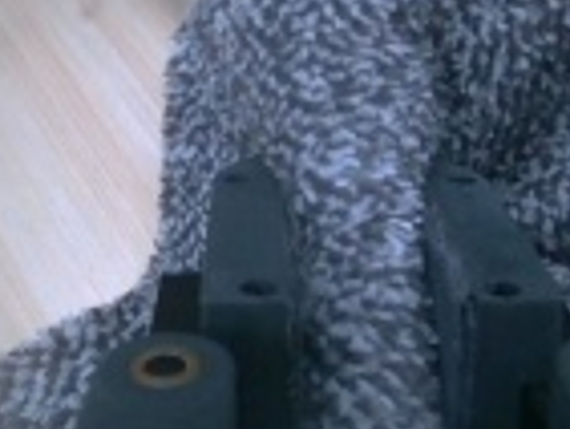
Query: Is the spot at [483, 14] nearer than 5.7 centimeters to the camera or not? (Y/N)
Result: N.
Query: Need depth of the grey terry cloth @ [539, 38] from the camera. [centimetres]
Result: 9.7 centimeters from the camera.
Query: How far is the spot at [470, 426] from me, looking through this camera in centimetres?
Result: Roughly 7.4 centimeters.
